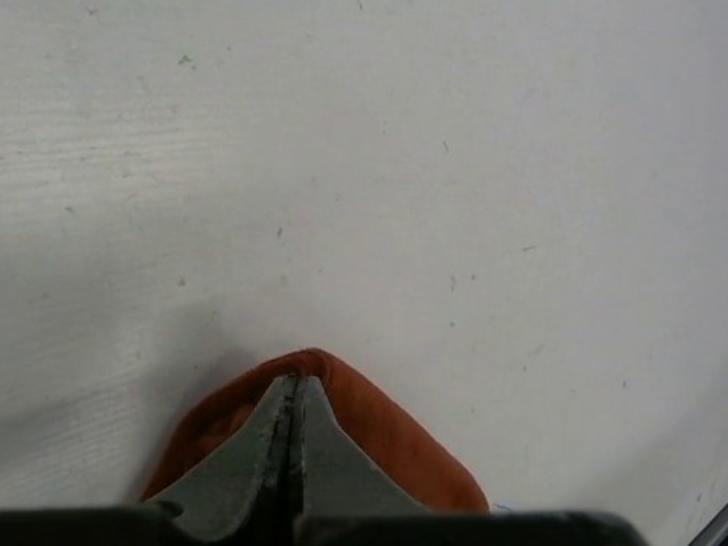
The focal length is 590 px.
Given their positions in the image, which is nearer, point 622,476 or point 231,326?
point 231,326

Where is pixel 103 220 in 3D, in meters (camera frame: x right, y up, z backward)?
(-0.084, 0.017, -0.187)

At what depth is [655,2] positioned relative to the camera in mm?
407

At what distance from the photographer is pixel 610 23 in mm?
372

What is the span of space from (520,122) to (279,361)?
19.0 cm

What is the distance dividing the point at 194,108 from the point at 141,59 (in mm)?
23

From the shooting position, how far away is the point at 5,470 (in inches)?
6.71

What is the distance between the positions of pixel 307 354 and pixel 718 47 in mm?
437

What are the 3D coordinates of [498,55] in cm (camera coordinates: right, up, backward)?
(6.8, 11.1, -30.6)

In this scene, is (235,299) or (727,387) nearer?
(235,299)

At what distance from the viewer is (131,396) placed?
0.19 meters

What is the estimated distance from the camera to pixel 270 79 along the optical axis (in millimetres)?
224

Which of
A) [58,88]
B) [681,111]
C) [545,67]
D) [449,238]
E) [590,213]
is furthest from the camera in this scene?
[681,111]

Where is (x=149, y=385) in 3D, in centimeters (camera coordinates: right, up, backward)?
(-7.4, -3.9, -19.8)

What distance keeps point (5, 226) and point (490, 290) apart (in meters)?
0.22

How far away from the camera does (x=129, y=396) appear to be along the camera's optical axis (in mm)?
194

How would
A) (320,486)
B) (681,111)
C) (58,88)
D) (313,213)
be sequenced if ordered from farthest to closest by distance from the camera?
(681,111) > (313,213) > (58,88) > (320,486)

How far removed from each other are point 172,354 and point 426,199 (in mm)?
137

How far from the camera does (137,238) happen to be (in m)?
0.19

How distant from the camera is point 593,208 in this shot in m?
0.37

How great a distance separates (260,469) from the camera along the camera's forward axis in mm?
86

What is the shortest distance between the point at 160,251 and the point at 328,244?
7.1 cm
